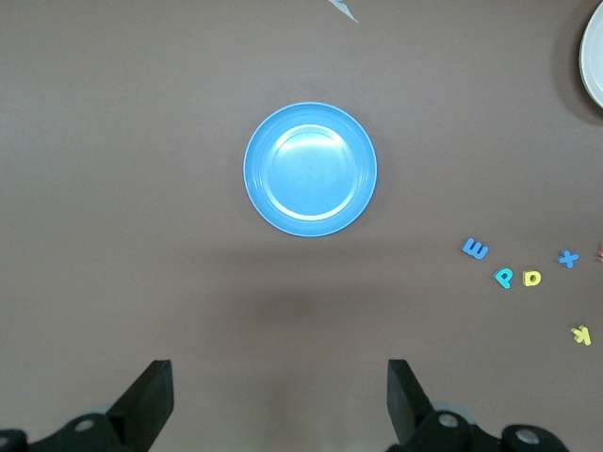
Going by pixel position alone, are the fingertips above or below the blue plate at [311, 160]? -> below
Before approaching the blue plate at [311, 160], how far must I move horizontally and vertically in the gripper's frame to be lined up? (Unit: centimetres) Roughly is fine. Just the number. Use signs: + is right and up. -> 2, 13
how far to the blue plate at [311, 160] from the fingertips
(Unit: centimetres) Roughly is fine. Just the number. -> 42
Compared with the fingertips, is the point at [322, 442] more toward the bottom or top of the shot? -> bottom
